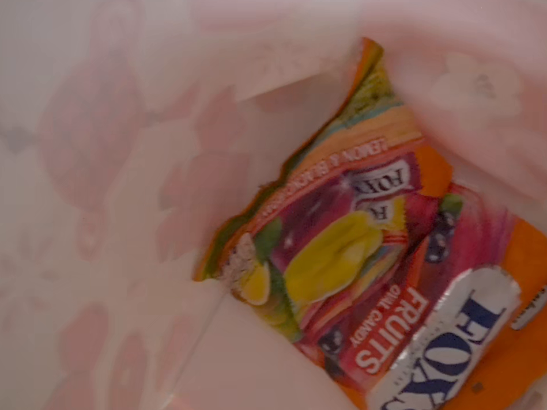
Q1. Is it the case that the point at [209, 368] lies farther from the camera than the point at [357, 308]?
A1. Yes.

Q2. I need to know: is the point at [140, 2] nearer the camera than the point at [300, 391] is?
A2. Yes.

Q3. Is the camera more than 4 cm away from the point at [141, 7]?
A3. Yes.

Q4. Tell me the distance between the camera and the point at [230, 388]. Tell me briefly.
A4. 21.4 cm, roughly.

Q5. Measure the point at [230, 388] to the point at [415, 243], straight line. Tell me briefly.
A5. Estimated: 12.9 cm.

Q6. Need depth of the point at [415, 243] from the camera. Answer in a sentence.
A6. The point at [415, 243] sits about 16.8 cm away.

